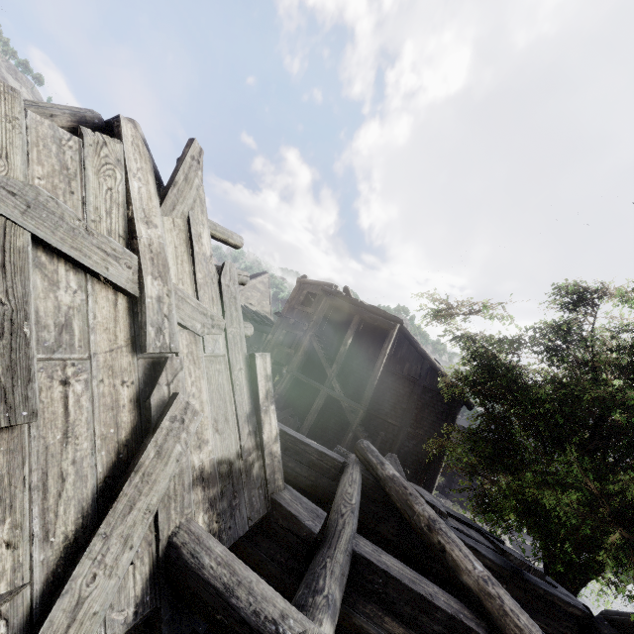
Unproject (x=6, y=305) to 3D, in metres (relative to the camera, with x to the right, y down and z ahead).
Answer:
(-1.97, -0.07, 2.01)

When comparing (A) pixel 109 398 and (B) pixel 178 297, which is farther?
(B) pixel 178 297

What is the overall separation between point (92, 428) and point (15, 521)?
0.63m

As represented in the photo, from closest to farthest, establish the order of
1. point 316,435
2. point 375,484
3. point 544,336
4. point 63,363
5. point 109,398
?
point 63,363
point 109,398
point 375,484
point 544,336
point 316,435

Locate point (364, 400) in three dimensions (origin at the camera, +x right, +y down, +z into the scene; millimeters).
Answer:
(2649, 4712, 17844)

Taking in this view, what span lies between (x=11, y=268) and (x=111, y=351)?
873 mm

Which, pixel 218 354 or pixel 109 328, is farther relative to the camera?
pixel 218 354

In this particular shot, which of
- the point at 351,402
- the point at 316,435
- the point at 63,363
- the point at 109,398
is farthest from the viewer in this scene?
the point at 316,435

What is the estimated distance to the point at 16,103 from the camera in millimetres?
2436

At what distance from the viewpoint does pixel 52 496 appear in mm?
2066

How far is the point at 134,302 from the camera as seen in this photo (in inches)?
116

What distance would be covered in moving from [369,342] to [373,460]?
14.5 m

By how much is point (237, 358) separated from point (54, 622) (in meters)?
2.59

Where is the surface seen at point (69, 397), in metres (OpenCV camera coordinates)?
(-1.78, 0.58, 2.29)

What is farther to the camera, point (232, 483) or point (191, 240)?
point (191, 240)

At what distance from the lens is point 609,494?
655 centimetres

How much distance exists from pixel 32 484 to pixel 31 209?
1866 millimetres

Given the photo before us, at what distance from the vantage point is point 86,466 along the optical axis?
7.48 feet

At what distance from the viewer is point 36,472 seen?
2020 mm

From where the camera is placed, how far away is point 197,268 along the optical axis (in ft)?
12.5

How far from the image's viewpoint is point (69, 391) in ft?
7.54

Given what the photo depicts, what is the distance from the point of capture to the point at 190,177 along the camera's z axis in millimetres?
3848

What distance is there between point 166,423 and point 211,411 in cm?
76
